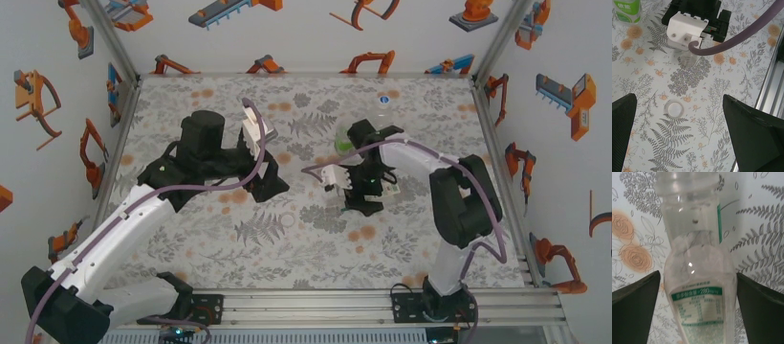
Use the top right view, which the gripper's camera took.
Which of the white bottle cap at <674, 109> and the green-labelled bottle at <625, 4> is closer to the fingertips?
the white bottle cap
